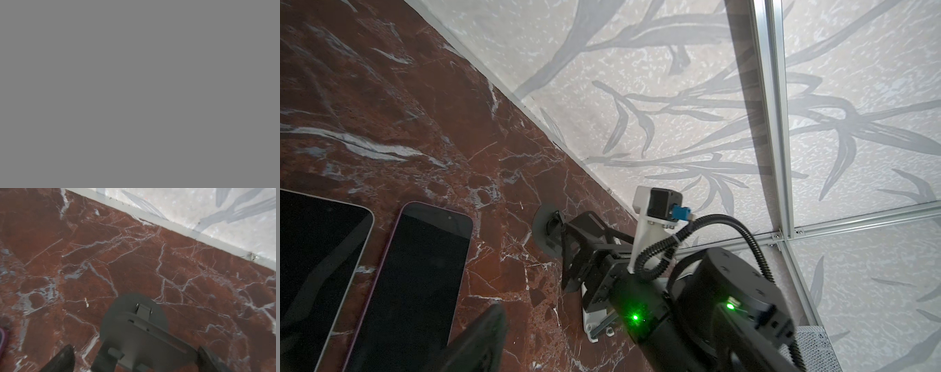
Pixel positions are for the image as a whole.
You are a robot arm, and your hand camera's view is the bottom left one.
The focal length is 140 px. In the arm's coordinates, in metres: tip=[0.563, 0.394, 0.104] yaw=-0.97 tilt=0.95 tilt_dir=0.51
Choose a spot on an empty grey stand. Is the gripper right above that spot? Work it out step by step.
Empty grey stand: pixel (134, 340)
Where the gripper would land: (128, 351)
Offset right in the picture ~ 0.004 m
Offset up in the picture ~ 0.007 m
Picture right, in the arm's axes = (cos(yaw), sin(yaw)) = (cos(-0.97), sin(-0.97)) = (0.565, -0.825)
Picture up, in the arm's axes = (-sin(yaw), cos(yaw)) = (0.825, 0.565)
Move = offset right * picture right + offset up * picture up = 0.004 * (0.565, -0.825) + 0.007 * (0.825, 0.565) = (0.008, 0.001) m
New position = tip + move = (0.563, 0.394) + (0.008, 0.001) = (0.571, 0.395) m
Distance to move = sqrt(0.008**2 + 0.001**2) = 0.008 m
Lined up (within 0.02 m)? 0.008 < 0.02, so yes
